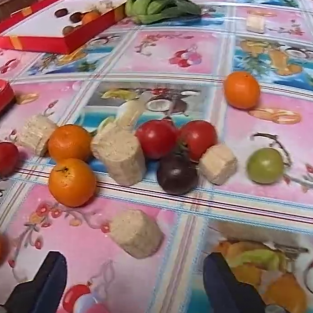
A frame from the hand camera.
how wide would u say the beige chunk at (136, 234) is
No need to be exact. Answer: approximately 35 mm
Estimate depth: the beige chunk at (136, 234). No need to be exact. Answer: approximately 159 mm
